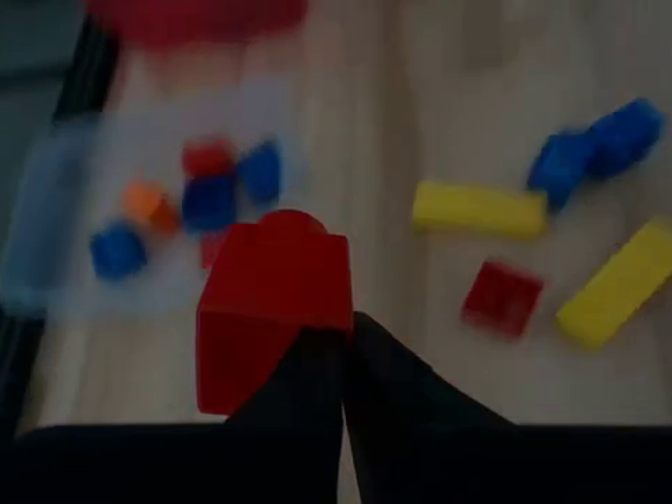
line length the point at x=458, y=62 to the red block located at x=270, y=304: 29.9 cm
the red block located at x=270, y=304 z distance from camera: 9.4 cm
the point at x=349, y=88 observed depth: 34.4 cm
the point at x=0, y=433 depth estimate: 28.0 cm
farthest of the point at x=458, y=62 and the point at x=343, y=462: the point at x=458, y=62
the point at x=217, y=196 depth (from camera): 30.1 cm
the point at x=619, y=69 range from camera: 30.5 cm
